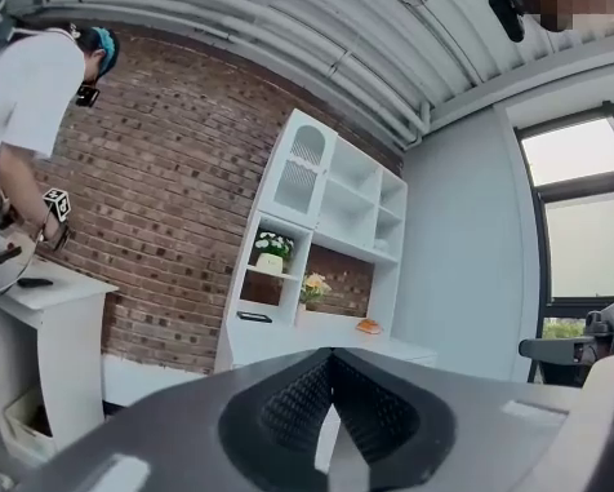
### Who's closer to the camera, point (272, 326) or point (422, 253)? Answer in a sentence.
Point (272, 326) is nearer.

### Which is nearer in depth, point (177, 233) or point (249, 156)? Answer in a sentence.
It looks like point (177, 233) is nearer.

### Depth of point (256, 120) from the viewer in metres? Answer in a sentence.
Point (256, 120) sits about 1.24m away.

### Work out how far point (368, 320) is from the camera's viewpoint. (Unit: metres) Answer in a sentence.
I'd say 1.26m.

